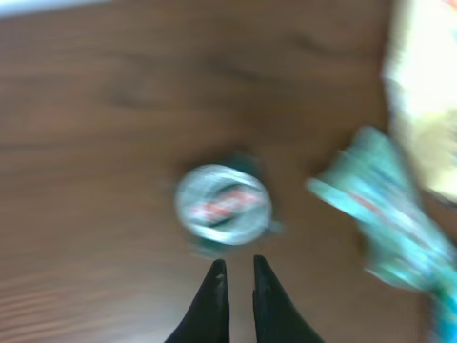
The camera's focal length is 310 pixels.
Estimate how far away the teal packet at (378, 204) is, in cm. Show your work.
Physical span ≈ 13.7 cm
Edge pixels: (341, 152), (435, 282)
Span in the image = sqrt((435 - 341)^2 + (282 - 152)^2) = 160 px
Distance = focal length * physical span / span in the image = 310 * 13.7 / 160 = 26.5 cm
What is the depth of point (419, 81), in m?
0.28
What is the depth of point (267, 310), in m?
0.06
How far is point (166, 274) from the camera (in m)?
0.26
